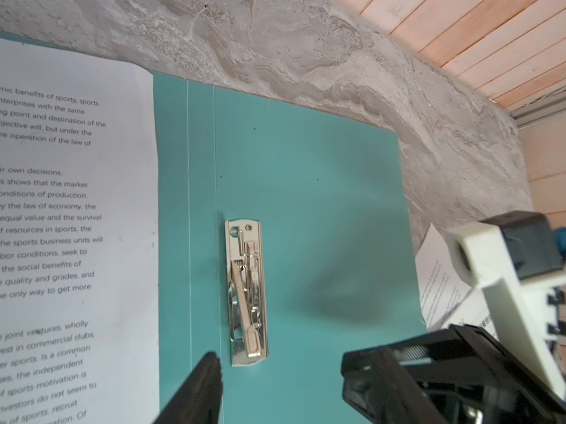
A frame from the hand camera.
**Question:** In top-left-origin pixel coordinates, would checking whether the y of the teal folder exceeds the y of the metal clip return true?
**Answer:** no

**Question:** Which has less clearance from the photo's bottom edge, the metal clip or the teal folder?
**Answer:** the metal clip

